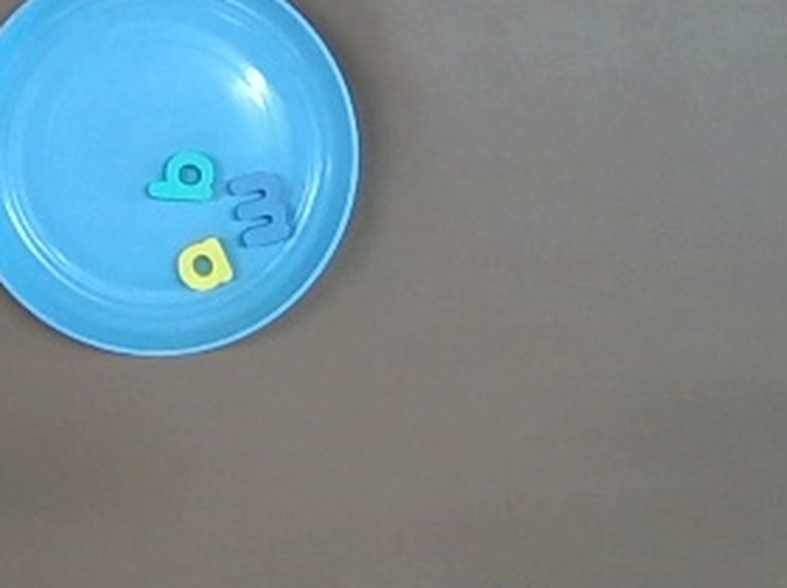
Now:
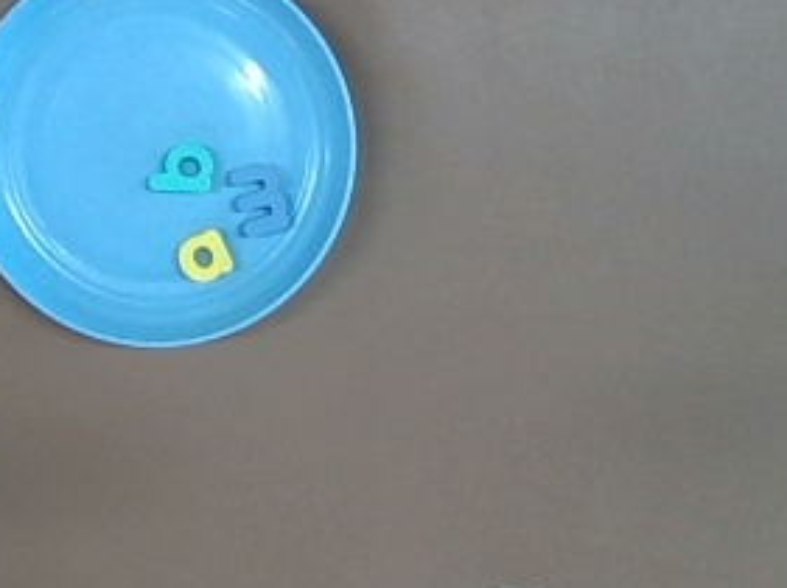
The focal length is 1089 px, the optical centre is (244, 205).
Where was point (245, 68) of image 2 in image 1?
[247, 76]
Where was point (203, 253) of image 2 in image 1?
[202, 261]
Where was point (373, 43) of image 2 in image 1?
[377, 53]
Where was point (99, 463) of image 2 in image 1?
[95, 471]
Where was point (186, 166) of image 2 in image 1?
[187, 174]
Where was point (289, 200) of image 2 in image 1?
[290, 209]
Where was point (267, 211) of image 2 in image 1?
[267, 220]
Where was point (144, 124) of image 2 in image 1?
[145, 131]
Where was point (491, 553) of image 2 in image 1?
[488, 563]
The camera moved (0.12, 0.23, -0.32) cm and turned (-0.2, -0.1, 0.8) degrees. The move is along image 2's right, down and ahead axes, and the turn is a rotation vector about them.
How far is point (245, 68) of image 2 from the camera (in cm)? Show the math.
In image 1: (247, 76)
Lens distortion: small
Without the rotation = (247, 76) rotated by (0.2, 0.1, -0.8) degrees = (247, 72)
Disparity in y = 72 - 68 = 4 px, too small to triangulate
Depth by eye: about 55.4 cm
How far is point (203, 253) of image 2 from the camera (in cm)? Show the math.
In image 1: (202, 261)
Lens distortion: small
Without the rotation = (202, 261) rotated by (0.2, 0.1, -0.8) degrees = (205, 258)
Disparity in y = 258 - 253 = 5 px, too small to triangulate
Depth by eye: about 56.0 cm
